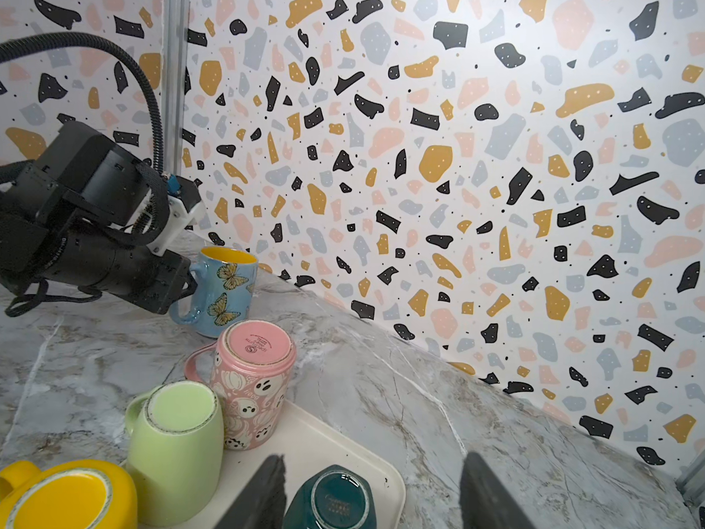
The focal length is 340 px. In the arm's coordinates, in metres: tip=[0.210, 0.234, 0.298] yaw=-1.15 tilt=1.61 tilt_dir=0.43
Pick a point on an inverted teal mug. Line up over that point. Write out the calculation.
Inverted teal mug: pixel (337, 506)
Where the gripper would land: below the image
Gap right in the image ~ 0.020 m
Gap up in the image ~ 0.106 m
Image right, in the arm's axes = (cos(yaw), sin(yaw)) = (cos(-1.15), sin(-1.15)) = (0.408, -0.913)
Image up, in the arm's axes = (-sin(yaw), cos(yaw)) = (0.913, 0.408)
Move = gap right * image right + gap up * image up = 0.020 * (0.408, -0.913) + 0.106 * (0.913, 0.408) = (0.105, 0.025) m
Target = tip + move = (0.210, 0.234) + (0.105, 0.025) = (0.315, 0.259) m
Length of the move = sqrt(0.105**2 + 0.025**2) = 0.108 m
Lined up already (within 0.02 m)? 0.108 >= 0.02, so no
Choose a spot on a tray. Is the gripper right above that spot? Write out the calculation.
Tray: pixel (316, 438)
Where the gripper would land: below the image
Gap right in the image ~ 0.003 m
Gap up in the image ~ 0.257 m
Image right, in the arm's axes = (cos(yaw), sin(yaw)) = (cos(-1.15), sin(-1.15)) = (0.408, -0.913)
Image up, in the arm's axes = (-sin(yaw), cos(yaw)) = (0.913, 0.408)
Move = gap right * image right + gap up * image up = 0.003 * (0.408, -0.913) + 0.257 * (0.913, 0.408) = (0.236, 0.102) m
Target = tip + move = (0.210, 0.234) + (0.236, 0.102) = (0.446, 0.336) m
Length of the move = sqrt(0.236**2 + 0.102**2) = 0.257 m
Lined up (within 0.02 m)? 0.257 >= 0.02, so no
